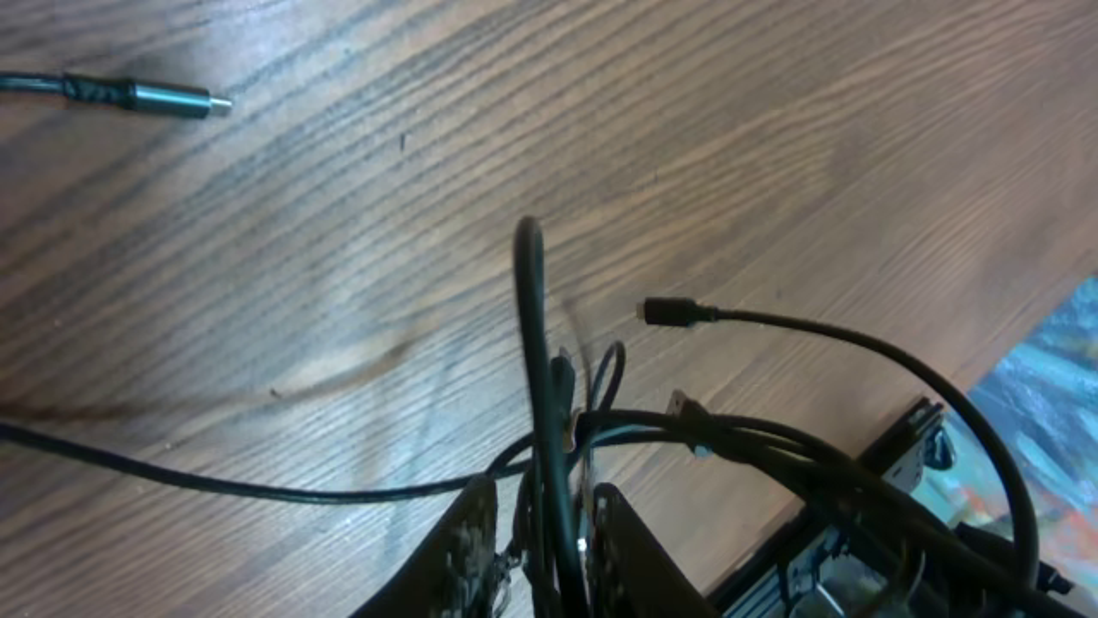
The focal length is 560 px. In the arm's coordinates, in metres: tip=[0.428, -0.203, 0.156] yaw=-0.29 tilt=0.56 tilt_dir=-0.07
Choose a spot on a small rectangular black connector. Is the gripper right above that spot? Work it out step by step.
Small rectangular black connector: at (664, 311)
Where the gripper would land: (340, 275)
Offset right in the picture ~ 0.179 m
Offset up in the picture ~ -0.047 m
Picture right, in the arm's axes = (cos(yaw), sin(yaw)) = (cos(-0.29), sin(-0.29)) = (0.958, -0.286)
Picture up, in the arm's axes = (-sin(yaw), cos(yaw)) = (0.286, 0.958)
Move = offset right * picture right + offset up * picture up = 0.179 * (0.958, -0.286) + (-0.047) * (0.286, 0.958) = (0.158, -0.096) m
Target = tip + move = (0.428, -0.203) + (0.158, -0.096) = (0.586, -0.299) m
Length of the move = sqrt(0.158**2 + (-0.096)**2) = 0.185 m
Lined up (within 0.02 m)? 0.185 >= 0.02, so no
